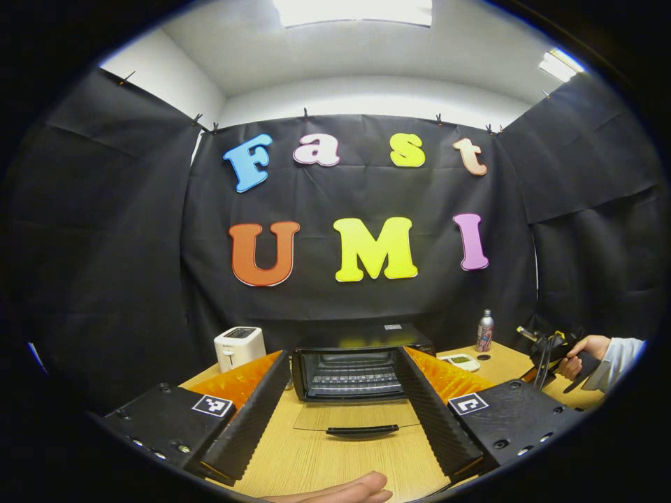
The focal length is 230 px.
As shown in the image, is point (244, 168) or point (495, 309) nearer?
point (495, 309)

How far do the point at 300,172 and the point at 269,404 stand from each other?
101.6cm

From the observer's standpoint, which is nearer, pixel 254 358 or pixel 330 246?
pixel 254 358

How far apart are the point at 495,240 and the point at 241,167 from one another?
1266mm

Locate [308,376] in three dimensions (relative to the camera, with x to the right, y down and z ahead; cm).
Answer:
(-6.7, 33.9, 45.3)

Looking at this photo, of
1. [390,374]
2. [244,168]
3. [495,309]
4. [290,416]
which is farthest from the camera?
[244,168]

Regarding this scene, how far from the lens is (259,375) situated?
0.329 ft

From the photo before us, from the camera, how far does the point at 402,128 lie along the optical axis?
41.07 inches

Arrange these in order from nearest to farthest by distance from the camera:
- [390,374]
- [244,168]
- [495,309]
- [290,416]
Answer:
1. [290,416]
2. [390,374]
3. [495,309]
4. [244,168]

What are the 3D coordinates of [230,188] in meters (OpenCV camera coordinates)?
(-0.498, -0.336, 0.936)

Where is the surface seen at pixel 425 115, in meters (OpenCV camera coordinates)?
(0.571, -1.010, 1.112)

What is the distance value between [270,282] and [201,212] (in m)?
0.49

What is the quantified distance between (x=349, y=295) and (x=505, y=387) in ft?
2.62

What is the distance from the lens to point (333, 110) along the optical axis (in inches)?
43.06

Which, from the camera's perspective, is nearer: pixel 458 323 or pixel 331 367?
pixel 331 367

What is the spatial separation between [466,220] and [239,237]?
1.00 metres

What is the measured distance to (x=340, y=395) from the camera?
0.43 metres

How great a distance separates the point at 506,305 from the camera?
2.478ft

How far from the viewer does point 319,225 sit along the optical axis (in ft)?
3.01

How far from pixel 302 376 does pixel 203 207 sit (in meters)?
0.88

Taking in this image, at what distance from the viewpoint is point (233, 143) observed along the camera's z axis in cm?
96.6

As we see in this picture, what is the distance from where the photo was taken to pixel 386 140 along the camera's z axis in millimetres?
1017

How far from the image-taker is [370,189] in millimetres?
956
